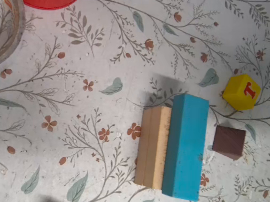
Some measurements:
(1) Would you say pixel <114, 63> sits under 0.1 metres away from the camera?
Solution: No
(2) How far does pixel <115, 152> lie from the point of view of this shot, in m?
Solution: 0.230
